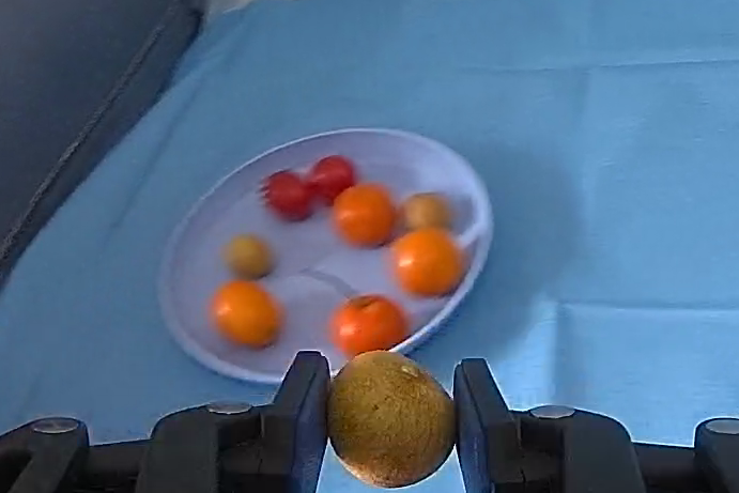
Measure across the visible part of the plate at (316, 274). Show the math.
True span ~ 19.9 cm
Edges: (160, 292), (490, 212)
Span in the image = sqrt((490 - 160)**2 + (292 - 212)**2) = 340 px
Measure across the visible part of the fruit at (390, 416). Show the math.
True span ~ 2.2 cm
Edges: (390, 353), (390, 487)
Span in the image = 487 - 353 = 134 px
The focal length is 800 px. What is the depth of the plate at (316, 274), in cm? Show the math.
Distance from the camera = focal length * true span / span in the image = 800 * 19.9 / 340 = 46.8 cm
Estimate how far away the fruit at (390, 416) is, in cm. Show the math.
Distance from the camera = focal length * true span / span in the image = 800 * 2.2 / 134 = 13.1 cm
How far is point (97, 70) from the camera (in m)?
0.618
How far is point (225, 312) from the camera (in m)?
0.431
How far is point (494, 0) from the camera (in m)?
0.646
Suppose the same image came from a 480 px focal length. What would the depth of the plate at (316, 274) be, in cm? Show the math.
Distance from the camera = focal length * true span / span in the image = 480 * 19.9 / 340 = 28.1 cm
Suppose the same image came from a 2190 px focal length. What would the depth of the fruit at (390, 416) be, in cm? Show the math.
Distance from the camera = focal length * true span / span in the image = 2190 * 2.2 / 134 = 36.0 cm
